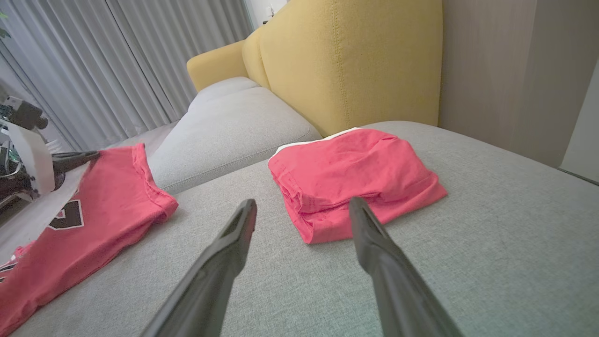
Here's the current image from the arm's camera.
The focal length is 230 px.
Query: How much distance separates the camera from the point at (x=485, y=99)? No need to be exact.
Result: 533 millimetres
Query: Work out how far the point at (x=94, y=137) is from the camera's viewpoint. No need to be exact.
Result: 3042 millimetres
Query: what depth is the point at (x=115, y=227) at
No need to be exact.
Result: 290 millimetres
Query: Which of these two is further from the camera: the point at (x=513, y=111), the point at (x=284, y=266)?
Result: The point at (x=513, y=111)
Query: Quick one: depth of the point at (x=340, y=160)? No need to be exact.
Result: 277 millimetres
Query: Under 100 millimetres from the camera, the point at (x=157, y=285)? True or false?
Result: False
